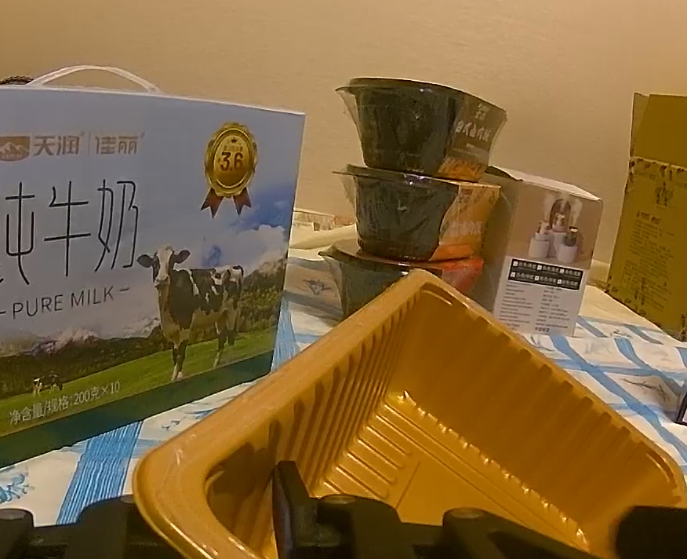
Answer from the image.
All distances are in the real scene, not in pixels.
<question>what is distance between the spot at (153, 225) and the spot at (503, 163)
No need to be exact. Tell me briefly.</question>
<answer>roughly 110 centimetres</answer>
<question>Find which of the spot at (556, 484) and the spot at (397, 322) lies farther from the camera. Tell me briefly.</question>
<answer>The spot at (556, 484) is the farther one.</answer>
<question>Need depth of the spot at (617, 348) from the camera. No need to be exact. Tell me briefly.</question>
<answer>Looks like 71 centimetres.</answer>
<question>Tell me if the spot at (627, 202) is farther away than the spot at (503, 163).</question>
<answer>No.</answer>
<question>does the spot at (199, 87) sit closer to the lens than the spot at (153, 225) does</question>
<answer>No.</answer>
<question>What is the true 3D distance from the spot at (617, 348) to the spot at (627, 202)? No need to be exact. Tell me briefly.</question>
<answer>Best guess: 45 centimetres.</answer>
